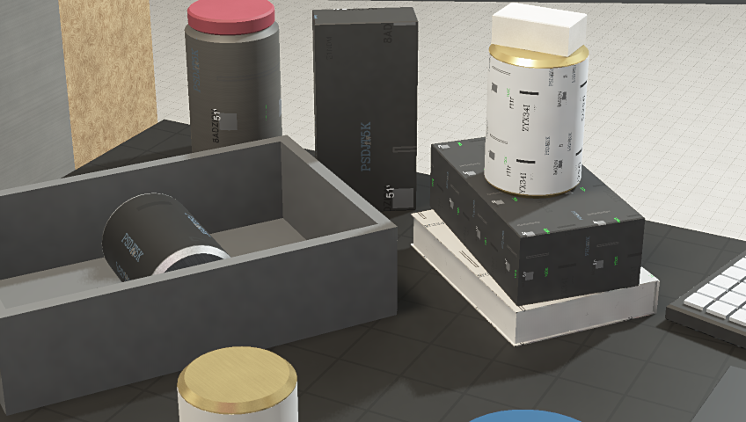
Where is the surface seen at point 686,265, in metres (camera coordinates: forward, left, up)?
(1.169, -0.255, -0.045)

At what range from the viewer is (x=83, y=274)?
45.30 inches

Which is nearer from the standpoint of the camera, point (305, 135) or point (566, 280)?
point (566, 280)

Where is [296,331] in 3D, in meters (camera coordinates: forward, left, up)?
(1.060, 0.056, -0.089)

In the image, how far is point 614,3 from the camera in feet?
13.194

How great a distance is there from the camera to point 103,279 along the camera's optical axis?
3.753ft

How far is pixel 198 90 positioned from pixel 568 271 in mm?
431

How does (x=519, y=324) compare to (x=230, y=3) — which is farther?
(x=230, y=3)

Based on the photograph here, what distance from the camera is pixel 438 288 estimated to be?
113.5 cm

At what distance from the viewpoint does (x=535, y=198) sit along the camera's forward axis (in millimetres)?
1081

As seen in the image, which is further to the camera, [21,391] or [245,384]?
[21,391]

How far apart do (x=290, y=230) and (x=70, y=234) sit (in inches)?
7.29

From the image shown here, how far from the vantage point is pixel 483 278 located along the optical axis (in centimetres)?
108.9

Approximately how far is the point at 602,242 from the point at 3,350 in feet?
1.408

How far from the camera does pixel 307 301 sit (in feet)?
3.457

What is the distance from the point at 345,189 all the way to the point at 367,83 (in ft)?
0.408

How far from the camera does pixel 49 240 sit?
1149 mm
